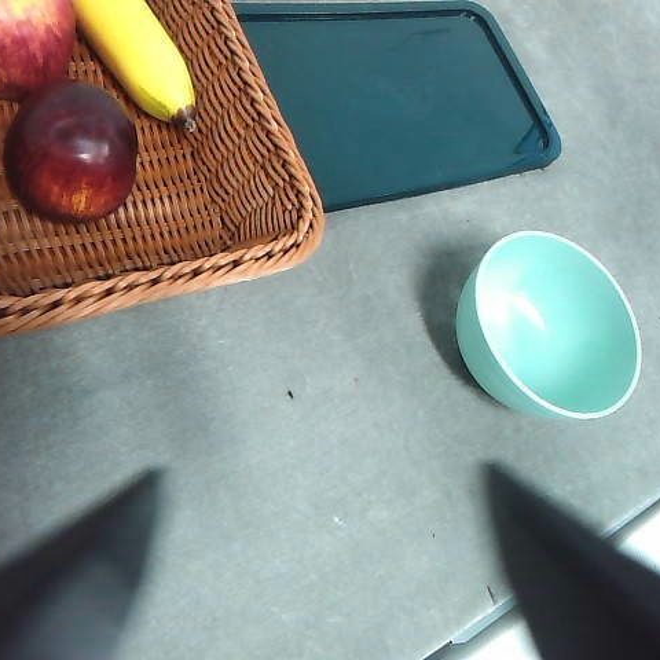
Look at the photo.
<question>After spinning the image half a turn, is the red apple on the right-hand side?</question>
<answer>Yes</answer>
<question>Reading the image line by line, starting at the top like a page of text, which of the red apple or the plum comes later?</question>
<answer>The plum</answer>
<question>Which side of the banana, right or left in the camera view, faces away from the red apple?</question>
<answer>Right</answer>
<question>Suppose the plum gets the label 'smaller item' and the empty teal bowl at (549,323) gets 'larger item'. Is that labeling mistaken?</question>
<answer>No</answer>
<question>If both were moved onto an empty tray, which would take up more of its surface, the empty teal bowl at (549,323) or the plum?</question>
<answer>The empty teal bowl</answer>
